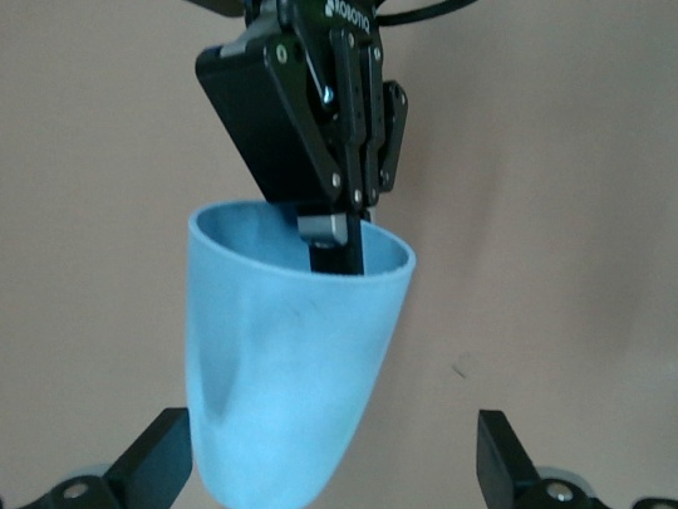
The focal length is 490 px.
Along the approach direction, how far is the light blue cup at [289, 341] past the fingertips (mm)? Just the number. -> 11
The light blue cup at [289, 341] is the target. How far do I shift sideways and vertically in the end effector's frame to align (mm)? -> left by 16, then up by 31
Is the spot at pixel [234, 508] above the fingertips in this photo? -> no
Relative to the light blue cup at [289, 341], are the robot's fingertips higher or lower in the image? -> lower
